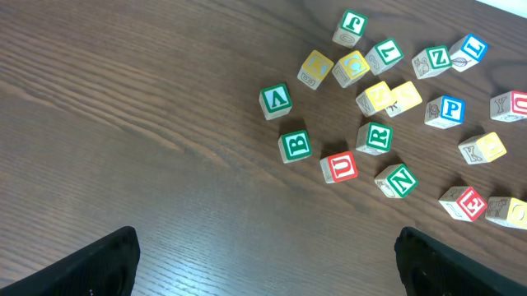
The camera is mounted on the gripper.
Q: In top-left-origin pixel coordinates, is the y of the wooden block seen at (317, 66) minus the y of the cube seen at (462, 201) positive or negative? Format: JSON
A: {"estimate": "negative"}
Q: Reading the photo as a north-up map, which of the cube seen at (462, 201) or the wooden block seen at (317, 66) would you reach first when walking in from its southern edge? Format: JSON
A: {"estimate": "the cube"}
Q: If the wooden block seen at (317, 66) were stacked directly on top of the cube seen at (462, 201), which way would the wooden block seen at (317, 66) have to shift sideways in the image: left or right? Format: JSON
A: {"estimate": "right"}
